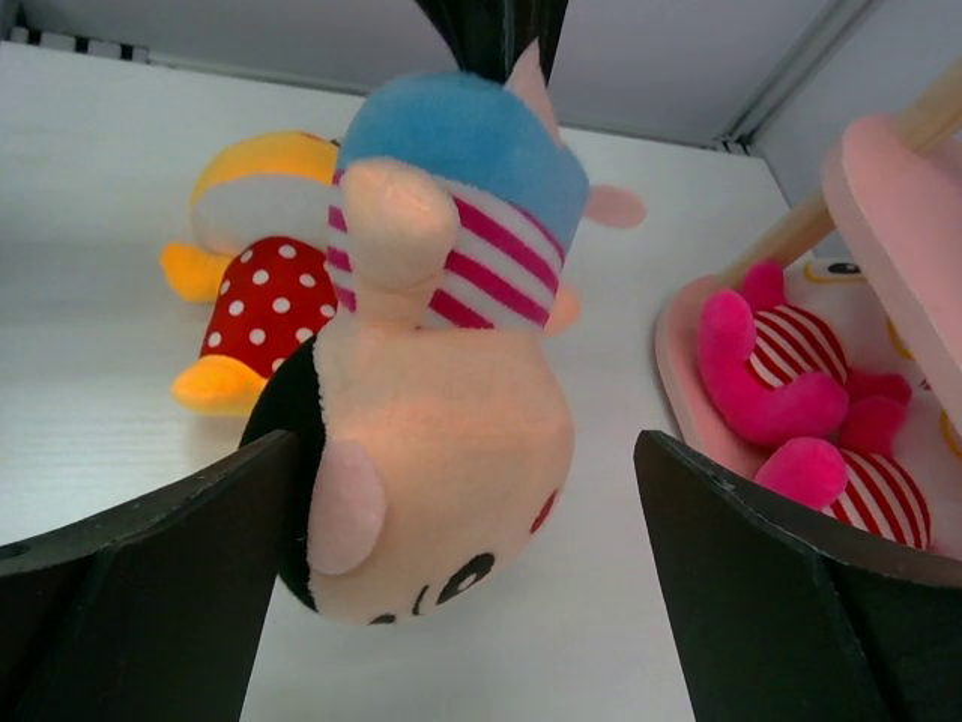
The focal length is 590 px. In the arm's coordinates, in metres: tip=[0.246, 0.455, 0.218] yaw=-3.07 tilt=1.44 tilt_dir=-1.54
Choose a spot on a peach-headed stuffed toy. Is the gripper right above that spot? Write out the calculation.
Peach-headed stuffed toy: pixel (423, 402)
Spot straight below the gripper: (465, 446)
Error right in the image: about -0.012 m
Error up in the image: about 0.010 m
Image right, in the arm's axes = (cos(yaw), sin(yaw)) = (cos(-3.07), sin(-3.07)) = (-0.997, -0.072)
Image up, in the arm's axes = (-sin(yaw), cos(yaw)) = (0.072, -0.997)
Move = error right * image right + error up * image up = -0.012 * (-0.997, -0.072) + 0.010 * (0.072, -0.997) = (0.013, -0.009) m
Target = tip + move = (0.246, 0.455) + (0.013, -0.009) = (0.259, 0.446) m
Distance to move = sqrt(0.013^2 + (-0.009)^2) = 0.016 m
Lined up (within 0.02 m)? 0.016 < 0.02, so yes
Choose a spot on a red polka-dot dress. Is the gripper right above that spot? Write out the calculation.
Red polka-dot dress: pixel (275, 301)
Spot straight below the gripper: (465, 446)
Error right in the image: about -0.059 m
Error up in the image: about 0.128 m
Image right, in the arm's axes = (cos(yaw), sin(yaw)) = (cos(-3.07), sin(-3.07)) = (-0.997, -0.072)
Image up, in the arm's axes = (-sin(yaw), cos(yaw)) = (0.072, -0.997)
Move = error right * image right + error up * image up = -0.059 * (-0.997, -0.072) + 0.128 * (0.072, -0.997) = (0.068, -0.123) m
Target = tip + move = (0.246, 0.455) + (0.068, -0.123) = (0.314, 0.332) m
Distance to move = sqrt(0.068^2 + (-0.123)^2) = 0.141 m
Lined up (within 0.02 m)? 0.141 >= 0.02, so no
